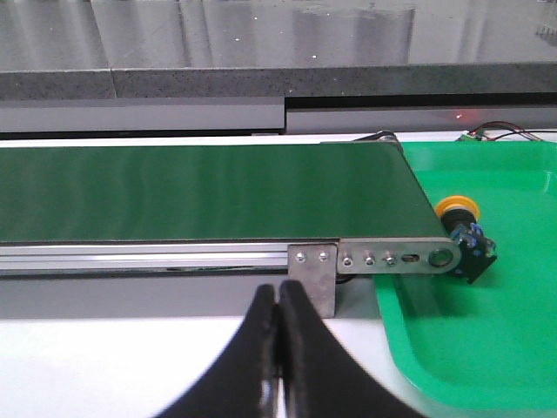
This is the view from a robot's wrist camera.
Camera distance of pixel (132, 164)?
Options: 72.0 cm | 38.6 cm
38.6 cm
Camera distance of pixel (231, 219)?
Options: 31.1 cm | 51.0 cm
31.1 cm
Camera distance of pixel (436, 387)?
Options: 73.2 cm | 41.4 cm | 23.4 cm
23.4 cm
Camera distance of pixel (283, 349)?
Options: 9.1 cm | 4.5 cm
9.1 cm
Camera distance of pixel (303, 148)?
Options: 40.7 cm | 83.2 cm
40.7 cm
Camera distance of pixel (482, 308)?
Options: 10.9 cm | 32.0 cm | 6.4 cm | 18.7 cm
32.0 cm
